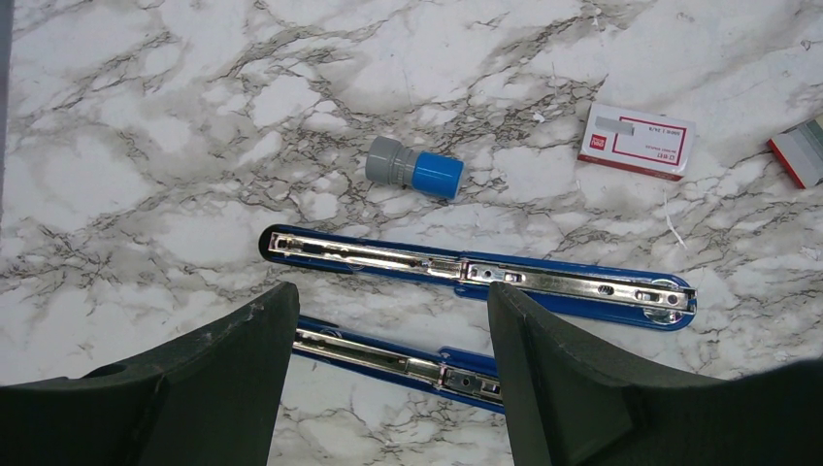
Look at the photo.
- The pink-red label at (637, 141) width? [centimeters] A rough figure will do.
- 4 cm
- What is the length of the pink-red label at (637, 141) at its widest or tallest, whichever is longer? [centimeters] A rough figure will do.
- 7 cm
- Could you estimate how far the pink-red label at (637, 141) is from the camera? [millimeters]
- 282 mm
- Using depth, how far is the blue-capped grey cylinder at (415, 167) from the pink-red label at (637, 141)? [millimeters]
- 151 mm
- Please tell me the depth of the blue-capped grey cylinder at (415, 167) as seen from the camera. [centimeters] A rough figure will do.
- 28 cm
